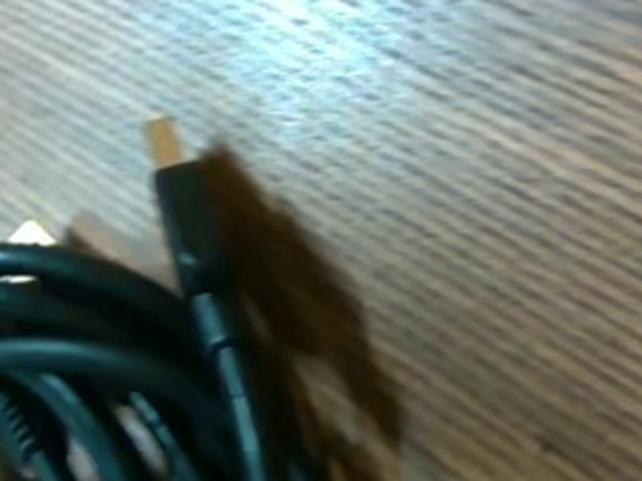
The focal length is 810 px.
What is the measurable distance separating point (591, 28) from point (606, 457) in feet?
0.173

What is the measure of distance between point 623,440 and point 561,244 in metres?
0.025

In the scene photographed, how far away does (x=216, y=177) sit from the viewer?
0.129m

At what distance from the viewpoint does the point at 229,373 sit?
106 mm

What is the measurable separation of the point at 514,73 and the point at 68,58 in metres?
0.080

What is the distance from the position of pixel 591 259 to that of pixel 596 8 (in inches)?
1.19

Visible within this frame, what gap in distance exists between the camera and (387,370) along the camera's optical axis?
0.379ft

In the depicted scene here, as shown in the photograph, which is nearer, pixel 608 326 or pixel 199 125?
pixel 608 326

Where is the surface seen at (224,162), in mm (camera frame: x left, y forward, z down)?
(16, 128, -12)

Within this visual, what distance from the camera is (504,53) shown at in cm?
10.7

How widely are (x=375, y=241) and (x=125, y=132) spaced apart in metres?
0.050

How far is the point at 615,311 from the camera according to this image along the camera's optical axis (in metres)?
0.101

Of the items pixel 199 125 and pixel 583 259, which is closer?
pixel 583 259

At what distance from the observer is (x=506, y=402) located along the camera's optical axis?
0.108 m

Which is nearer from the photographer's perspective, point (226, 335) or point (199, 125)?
point (226, 335)

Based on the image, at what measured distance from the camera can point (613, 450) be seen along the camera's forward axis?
0.102m

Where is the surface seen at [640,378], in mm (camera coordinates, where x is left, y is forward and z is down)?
(-39, 100, 17)

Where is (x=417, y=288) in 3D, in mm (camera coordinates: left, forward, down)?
(-13, 113, 7)

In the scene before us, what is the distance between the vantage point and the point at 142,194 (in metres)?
0.136

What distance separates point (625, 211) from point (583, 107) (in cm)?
1.4

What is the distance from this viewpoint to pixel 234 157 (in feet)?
0.417
